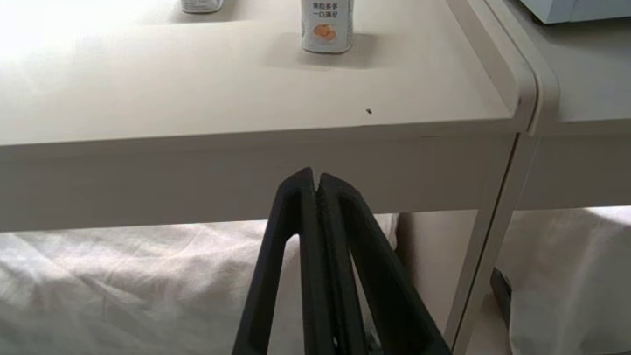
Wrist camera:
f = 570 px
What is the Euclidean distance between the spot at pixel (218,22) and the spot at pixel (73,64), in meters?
0.149
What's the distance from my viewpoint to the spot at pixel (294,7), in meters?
0.603
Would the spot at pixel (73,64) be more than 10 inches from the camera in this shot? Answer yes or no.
Yes.
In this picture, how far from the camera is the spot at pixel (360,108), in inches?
18.0
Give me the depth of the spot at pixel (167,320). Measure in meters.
0.744
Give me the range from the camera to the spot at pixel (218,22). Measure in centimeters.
58.0
